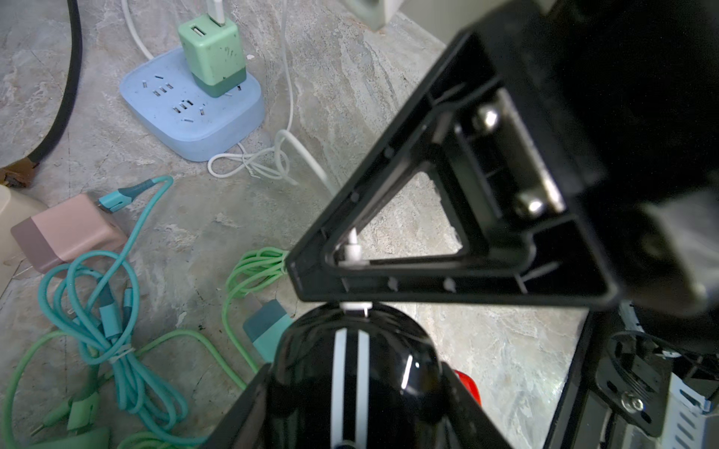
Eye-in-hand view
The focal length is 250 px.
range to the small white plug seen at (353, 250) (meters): 0.082
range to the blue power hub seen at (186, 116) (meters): 0.219
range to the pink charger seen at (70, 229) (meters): 0.177
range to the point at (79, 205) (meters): 0.184
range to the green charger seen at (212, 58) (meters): 0.203
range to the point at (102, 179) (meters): 0.217
